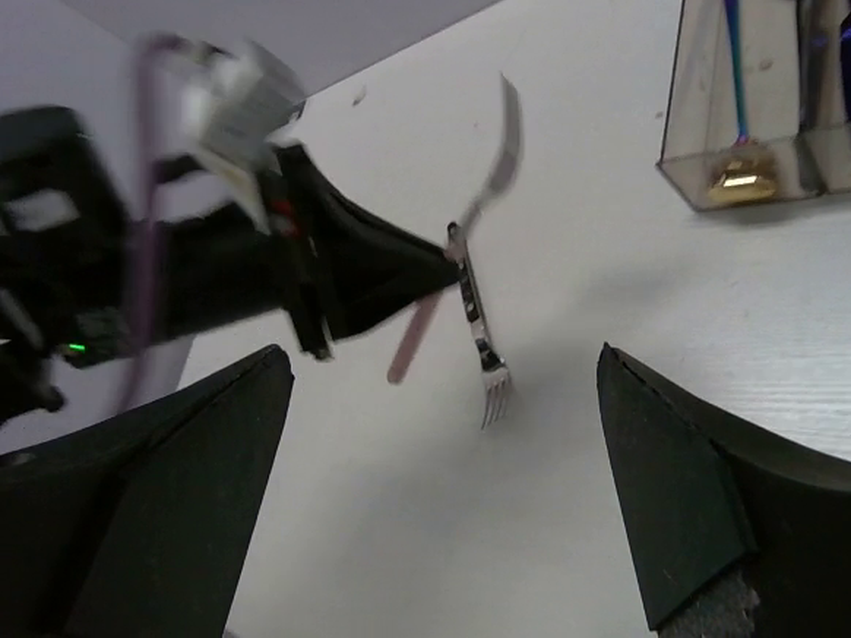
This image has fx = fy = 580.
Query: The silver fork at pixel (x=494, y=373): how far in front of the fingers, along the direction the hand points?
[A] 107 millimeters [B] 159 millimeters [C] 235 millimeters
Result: B
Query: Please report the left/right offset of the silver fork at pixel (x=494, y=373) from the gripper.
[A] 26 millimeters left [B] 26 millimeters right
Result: B
